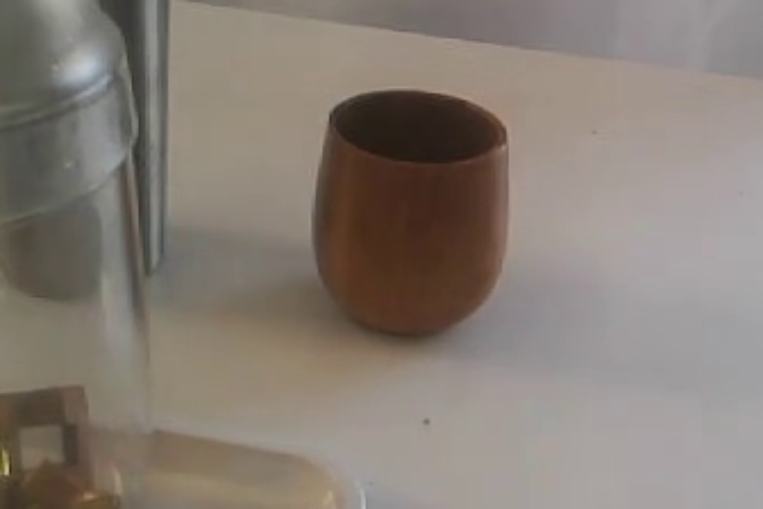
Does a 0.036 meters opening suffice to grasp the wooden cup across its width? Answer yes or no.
no

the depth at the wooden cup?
0.396 meters

